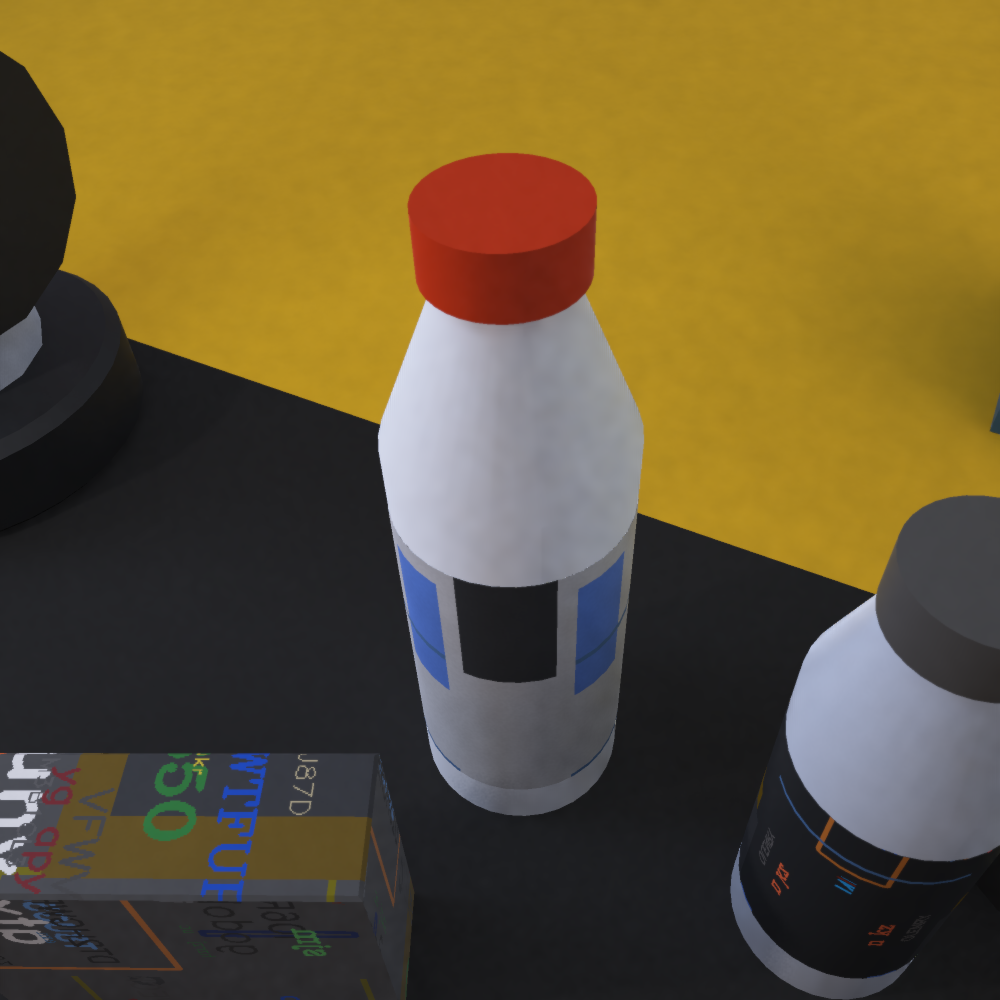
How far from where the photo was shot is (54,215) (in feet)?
1.001

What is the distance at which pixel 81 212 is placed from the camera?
190.1cm

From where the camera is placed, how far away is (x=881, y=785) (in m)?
0.163

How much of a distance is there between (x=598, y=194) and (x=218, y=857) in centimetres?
183.2

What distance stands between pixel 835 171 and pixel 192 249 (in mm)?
1219

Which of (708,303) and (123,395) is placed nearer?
(123,395)

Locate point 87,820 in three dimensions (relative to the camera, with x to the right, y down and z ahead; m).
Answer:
(-0.078, 0.060, 0.187)

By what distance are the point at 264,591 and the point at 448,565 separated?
0.142 meters

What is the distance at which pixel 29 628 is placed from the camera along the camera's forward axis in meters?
0.307

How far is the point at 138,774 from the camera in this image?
0.634ft

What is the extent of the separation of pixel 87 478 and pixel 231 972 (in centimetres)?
19.4

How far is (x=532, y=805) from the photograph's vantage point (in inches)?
10.09

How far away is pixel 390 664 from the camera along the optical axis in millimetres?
294

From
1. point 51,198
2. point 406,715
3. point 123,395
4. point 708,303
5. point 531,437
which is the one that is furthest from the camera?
point 708,303

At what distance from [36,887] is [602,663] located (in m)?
0.120

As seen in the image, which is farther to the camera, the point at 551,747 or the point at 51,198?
the point at 51,198

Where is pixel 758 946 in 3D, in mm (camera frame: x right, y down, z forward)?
(60, 104, 231)

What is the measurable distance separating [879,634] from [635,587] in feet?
0.496

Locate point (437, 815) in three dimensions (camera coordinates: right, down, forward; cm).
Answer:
(-1.6, 8.3, 26.1)

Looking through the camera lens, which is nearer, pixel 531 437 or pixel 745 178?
pixel 531 437

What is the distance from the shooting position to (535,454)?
17.0cm

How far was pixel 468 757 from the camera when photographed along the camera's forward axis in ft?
0.801

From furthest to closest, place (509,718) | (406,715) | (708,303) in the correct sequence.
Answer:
(708,303), (406,715), (509,718)
